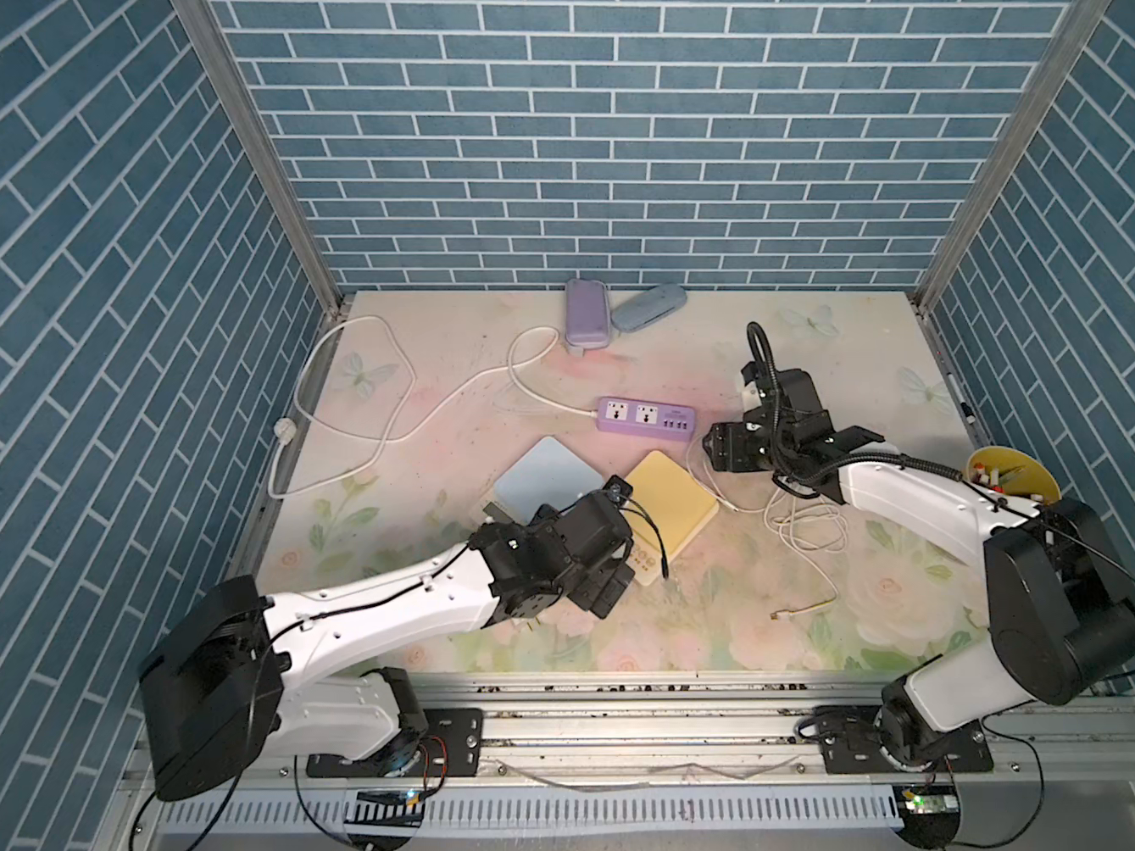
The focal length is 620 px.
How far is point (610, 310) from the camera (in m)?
1.187
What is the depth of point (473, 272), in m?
1.227
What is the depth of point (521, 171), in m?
1.049
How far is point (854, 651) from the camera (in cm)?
82.8
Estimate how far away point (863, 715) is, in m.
0.765
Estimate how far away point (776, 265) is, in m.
1.224
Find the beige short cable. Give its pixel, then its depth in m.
(828, 602), 0.860 m
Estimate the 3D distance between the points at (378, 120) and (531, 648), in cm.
81.4
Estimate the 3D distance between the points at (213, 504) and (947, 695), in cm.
95.6
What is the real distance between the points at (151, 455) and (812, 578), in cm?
88.7
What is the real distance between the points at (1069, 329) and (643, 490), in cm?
65.6
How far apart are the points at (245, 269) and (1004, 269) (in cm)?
124.0
